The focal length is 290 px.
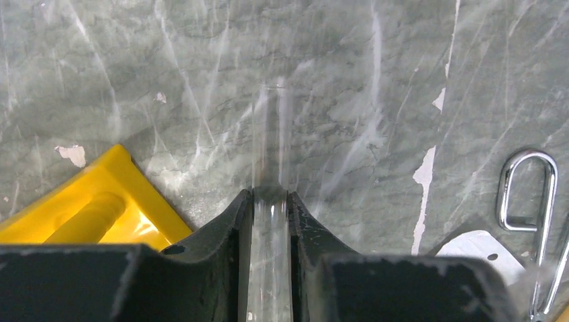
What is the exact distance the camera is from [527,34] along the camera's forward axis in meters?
0.131

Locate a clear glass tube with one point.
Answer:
(270, 135)

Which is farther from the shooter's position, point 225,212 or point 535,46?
point 535,46

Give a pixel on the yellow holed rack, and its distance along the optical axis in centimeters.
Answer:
[94, 207], 12.1 centimeters

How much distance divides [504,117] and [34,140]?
23.1 cm

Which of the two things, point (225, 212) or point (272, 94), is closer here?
point (225, 212)

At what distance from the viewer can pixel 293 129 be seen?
0.141 metres

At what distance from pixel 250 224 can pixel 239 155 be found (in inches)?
2.11

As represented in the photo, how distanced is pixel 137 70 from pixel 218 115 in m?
0.040

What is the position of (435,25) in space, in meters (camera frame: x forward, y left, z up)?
(0.128, -0.068, 0.061)

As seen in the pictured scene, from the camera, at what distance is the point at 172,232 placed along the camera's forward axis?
147 mm

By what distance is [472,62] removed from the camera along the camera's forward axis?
13.4cm

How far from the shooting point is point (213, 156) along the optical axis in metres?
0.144

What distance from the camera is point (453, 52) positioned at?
0.434 feet

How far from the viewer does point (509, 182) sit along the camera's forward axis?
0.156 meters

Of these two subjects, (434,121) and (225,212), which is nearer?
(225,212)

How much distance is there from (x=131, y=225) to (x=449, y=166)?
0.538 feet

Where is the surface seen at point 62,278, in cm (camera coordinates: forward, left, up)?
(3.2, 2.5, -1.3)

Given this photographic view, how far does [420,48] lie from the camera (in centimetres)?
13.1
